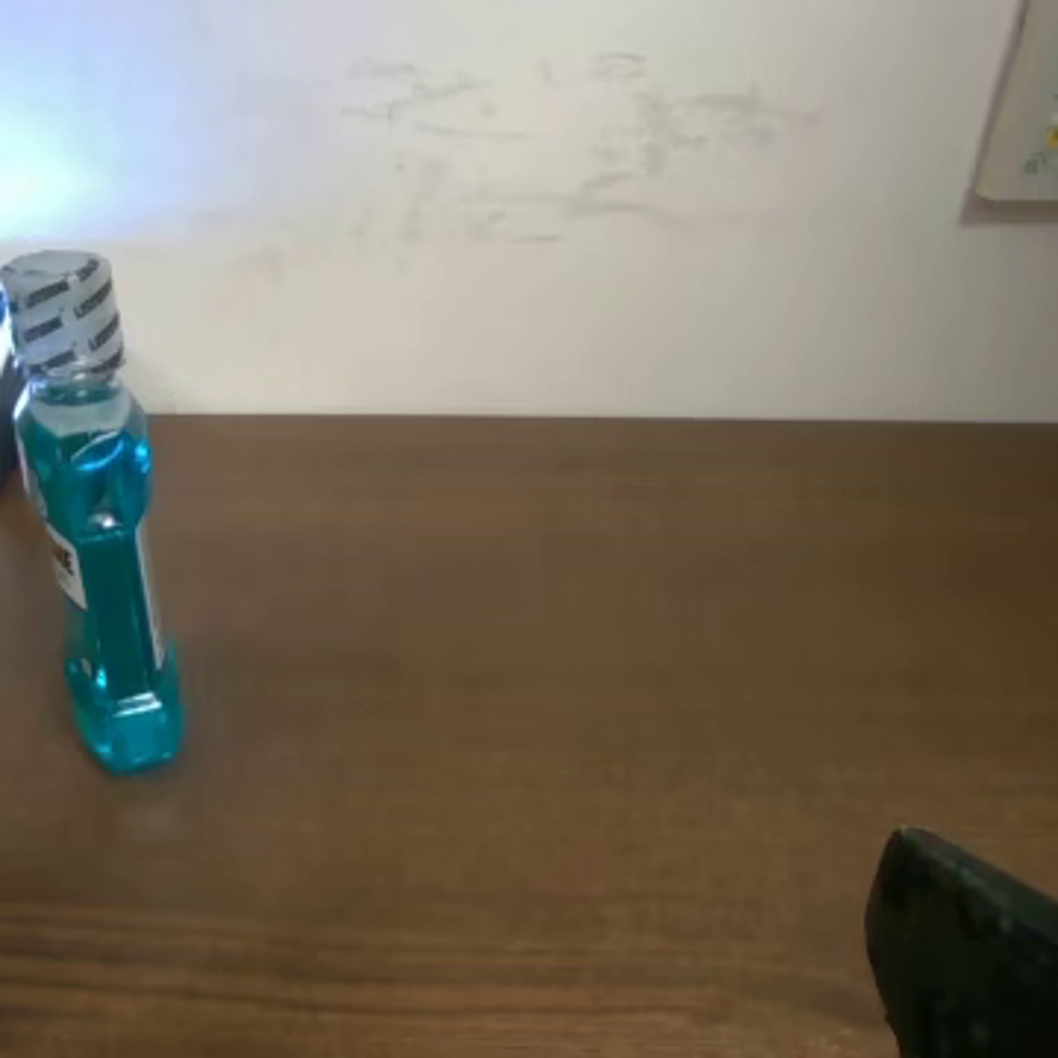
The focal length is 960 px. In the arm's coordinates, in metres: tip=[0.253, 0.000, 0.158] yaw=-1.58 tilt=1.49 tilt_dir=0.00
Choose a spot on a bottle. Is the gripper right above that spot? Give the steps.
Bottle: pixel (80, 424)
Where the gripper would land: below the image
Offset right in the image ≈ -0.097 m
Offset up in the image ≈ 0.190 m
Image right, in the arm's axes = (cos(yaw), sin(yaw)) = (cos(-1.58), sin(-1.58)) = (-0.009, -1.000)
Image up, in the arm's axes = (-sin(yaw), cos(yaw)) = (1.000, -0.009)
Move = offset right · image right + offset up · image up = -0.097 · (-0.009, -1.000) + 0.190 · (1.000, -0.009) = (0.191, 0.095) m
Goal = tip + move = (0.253, 0.000) + (0.191, 0.095) = (0.444, 0.095) m
Distance to move = √(0.191² + 0.095²) = 0.213 m
Lined up (within 0.02 m)? 0.213 ≥ 0.02, so no
